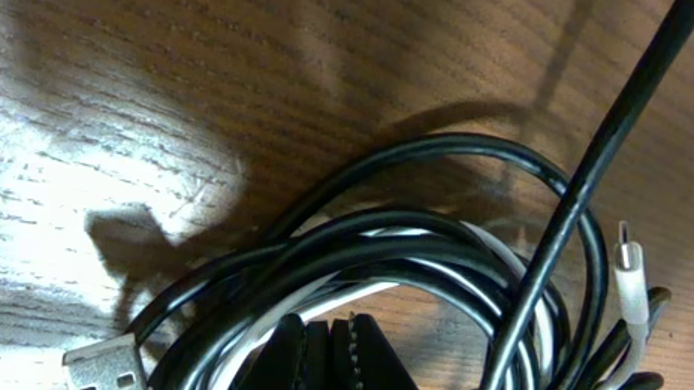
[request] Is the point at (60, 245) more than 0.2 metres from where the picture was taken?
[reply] No.
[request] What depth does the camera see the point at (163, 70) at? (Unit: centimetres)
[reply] 7.7 centimetres.
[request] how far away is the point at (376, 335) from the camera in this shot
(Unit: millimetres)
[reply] 83 millimetres.
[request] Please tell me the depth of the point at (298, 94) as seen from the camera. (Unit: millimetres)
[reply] 88 millimetres.
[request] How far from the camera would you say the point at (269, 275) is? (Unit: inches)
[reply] 4.0 inches.
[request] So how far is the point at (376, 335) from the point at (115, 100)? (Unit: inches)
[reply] 2.3 inches.
